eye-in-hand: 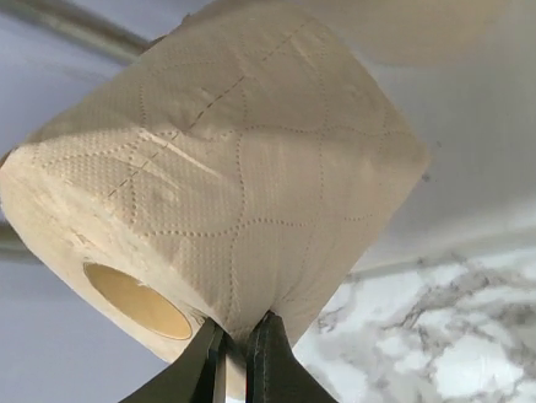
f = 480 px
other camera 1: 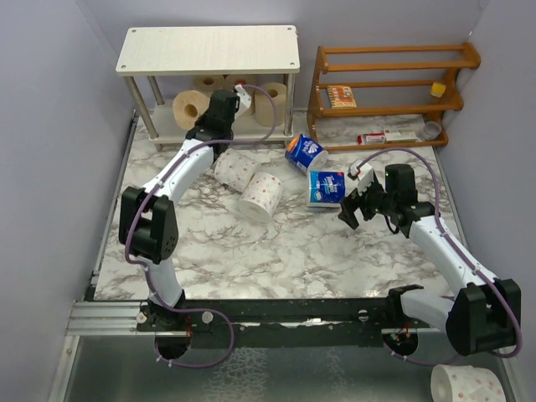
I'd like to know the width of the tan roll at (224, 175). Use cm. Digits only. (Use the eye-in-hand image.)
12.9

